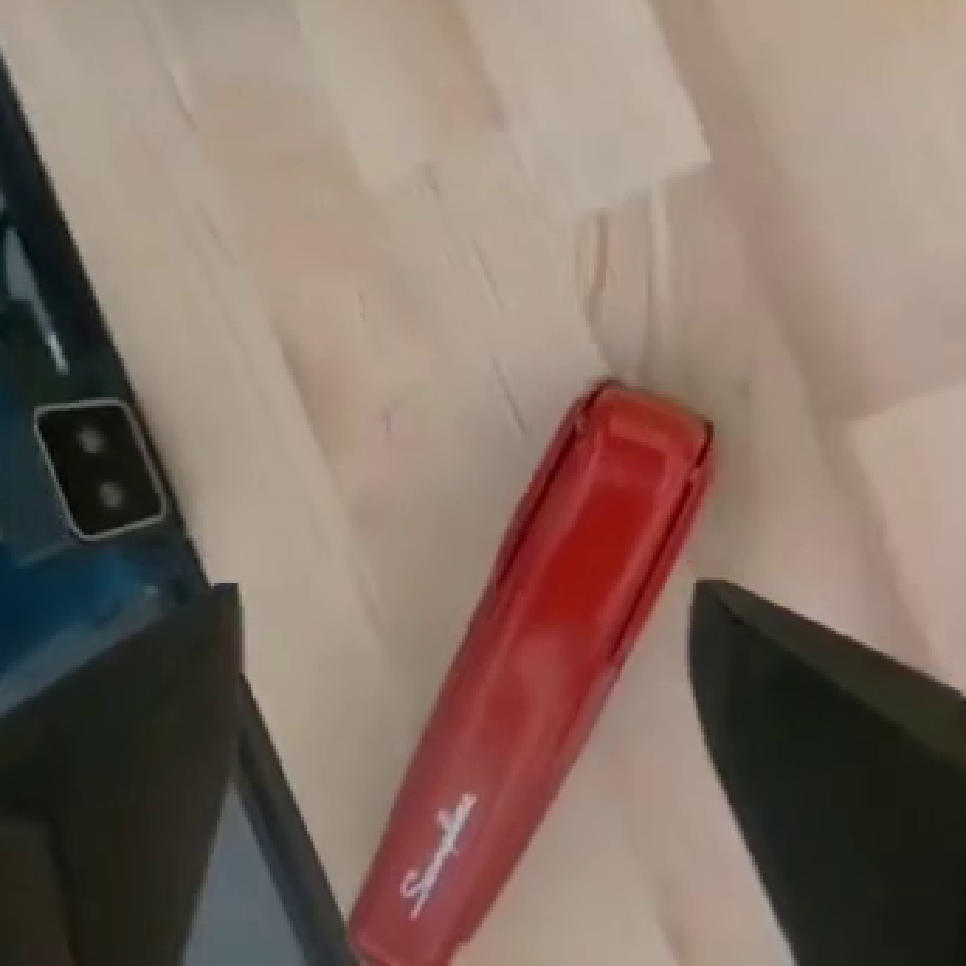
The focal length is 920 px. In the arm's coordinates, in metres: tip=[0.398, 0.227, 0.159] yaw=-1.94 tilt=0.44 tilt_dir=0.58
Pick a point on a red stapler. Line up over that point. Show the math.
Red stapler: at (604, 519)
Going straight down, the gripper lands at: (611, 493)
Offset right in the image ≈ -0.002 m
Offset up in the image ≈ -0.007 m
Image right, in the arm's axes = (cos(yaw), sin(yaw)) = (cos(-1.94), sin(-1.94)) = (-0.361, -0.933)
Image up, in the arm's axes = (-sin(yaw), cos(yaw)) = (0.933, -0.361)
Move = offset right × image right + offset up × image up = -0.002 × (-0.361, -0.933) + (-0.007) × (0.933, -0.361) = (-0.006, 0.004) m
Target = tip + move = (0.398, 0.227) + (-0.006, 0.004) = (0.392, 0.231) m
Length of the move = √((-0.006)² + 0.004²) = 0.007 m
Lined up already (within 0.02 m)? 0.007 < 0.02, so yes
